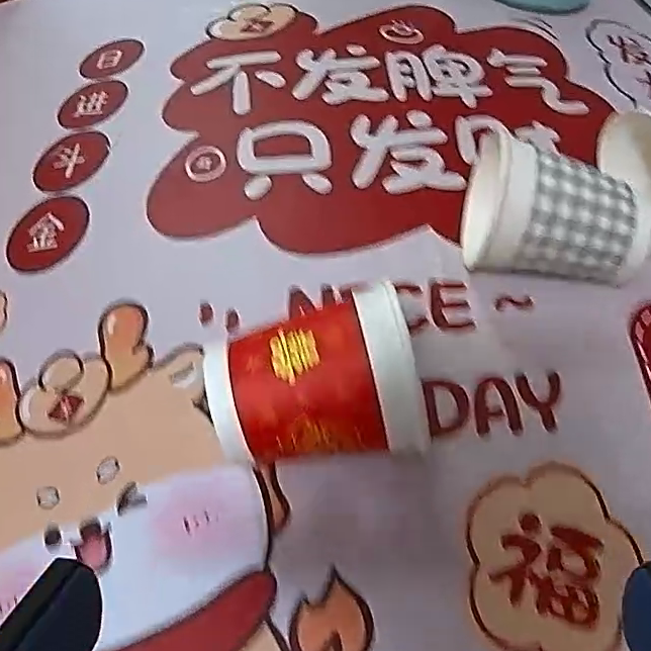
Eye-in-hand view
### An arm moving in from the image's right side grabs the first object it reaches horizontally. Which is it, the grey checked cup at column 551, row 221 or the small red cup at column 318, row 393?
the grey checked cup

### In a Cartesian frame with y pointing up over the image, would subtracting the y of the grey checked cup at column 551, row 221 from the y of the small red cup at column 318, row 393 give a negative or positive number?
negative

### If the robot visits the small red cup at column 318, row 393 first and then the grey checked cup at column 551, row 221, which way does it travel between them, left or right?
right

